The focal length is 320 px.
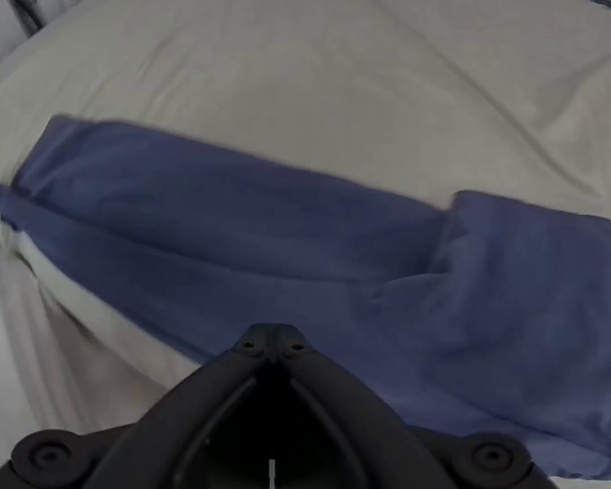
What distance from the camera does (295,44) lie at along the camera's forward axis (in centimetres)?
35.1

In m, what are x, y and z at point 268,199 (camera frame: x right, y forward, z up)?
(-0.028, 0.246, 0.035)

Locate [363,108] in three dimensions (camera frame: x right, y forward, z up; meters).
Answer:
(0.058, 0.287, 0.129)

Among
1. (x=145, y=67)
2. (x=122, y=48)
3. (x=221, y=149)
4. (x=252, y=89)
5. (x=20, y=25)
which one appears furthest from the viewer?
(x=20, y=25)

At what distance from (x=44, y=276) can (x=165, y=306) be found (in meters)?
0.151

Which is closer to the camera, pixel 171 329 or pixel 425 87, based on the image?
pixel 171 329

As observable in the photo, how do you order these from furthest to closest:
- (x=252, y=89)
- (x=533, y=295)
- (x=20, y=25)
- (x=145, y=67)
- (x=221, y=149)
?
(x=20, y=25) > (x=145, y=67) > (x=252, y=89) > (x=221, y=149) > (x=533, y=295)

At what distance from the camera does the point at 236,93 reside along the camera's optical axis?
0.313 m

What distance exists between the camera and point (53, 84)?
1.269 feet

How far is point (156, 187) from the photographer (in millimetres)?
253

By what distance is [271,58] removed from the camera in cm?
33.9

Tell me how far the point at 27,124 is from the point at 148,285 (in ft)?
1.283

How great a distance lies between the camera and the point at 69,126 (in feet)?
1.009

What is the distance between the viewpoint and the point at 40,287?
235mm

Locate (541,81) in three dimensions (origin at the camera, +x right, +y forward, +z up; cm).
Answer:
(30.4, 29.4, 18.4)

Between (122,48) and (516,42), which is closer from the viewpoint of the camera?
(516,42)

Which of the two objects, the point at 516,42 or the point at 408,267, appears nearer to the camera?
the point at 408,267

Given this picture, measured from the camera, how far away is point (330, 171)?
25.5 cm

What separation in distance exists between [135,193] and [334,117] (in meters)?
0.196

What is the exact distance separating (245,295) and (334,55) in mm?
294

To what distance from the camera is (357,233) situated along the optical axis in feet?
0.747

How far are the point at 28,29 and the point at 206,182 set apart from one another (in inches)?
47.33

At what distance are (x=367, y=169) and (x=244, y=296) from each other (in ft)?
0.457
